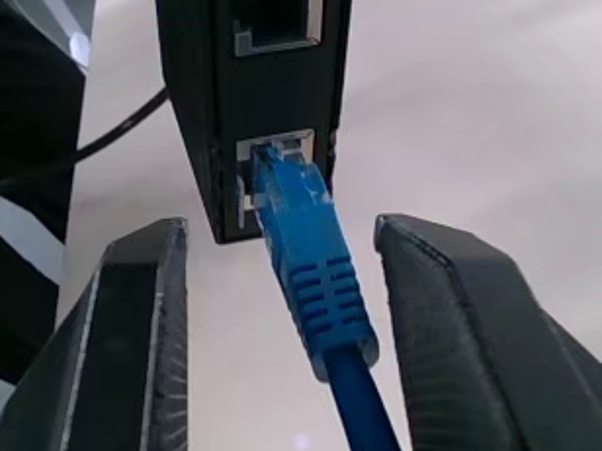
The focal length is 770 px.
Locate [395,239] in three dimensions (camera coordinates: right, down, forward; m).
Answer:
(0.011, 0.002, 0.096)

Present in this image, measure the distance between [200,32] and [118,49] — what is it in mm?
342

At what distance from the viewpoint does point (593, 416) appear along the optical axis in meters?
0.065

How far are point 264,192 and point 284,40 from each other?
2.2cm

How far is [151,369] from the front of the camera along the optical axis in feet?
0.213

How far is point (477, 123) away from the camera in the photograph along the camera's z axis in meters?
0.289

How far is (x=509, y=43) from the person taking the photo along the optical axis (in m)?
0.313

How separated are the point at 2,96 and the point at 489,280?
2.701 ft

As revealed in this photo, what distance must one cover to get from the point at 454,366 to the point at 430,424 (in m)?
0.010

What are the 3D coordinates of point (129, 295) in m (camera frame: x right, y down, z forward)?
(-0.017, 0.007, 0.073)

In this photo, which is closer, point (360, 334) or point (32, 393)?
point (32, 393)

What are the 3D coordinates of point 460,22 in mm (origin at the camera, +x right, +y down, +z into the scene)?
(67, -86, 334)

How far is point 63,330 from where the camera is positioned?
0.071 metres

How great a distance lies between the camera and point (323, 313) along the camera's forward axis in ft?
0.311

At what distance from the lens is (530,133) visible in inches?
10.89

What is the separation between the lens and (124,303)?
0.072m

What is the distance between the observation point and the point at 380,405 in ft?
0.296

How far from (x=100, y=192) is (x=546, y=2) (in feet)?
0.658
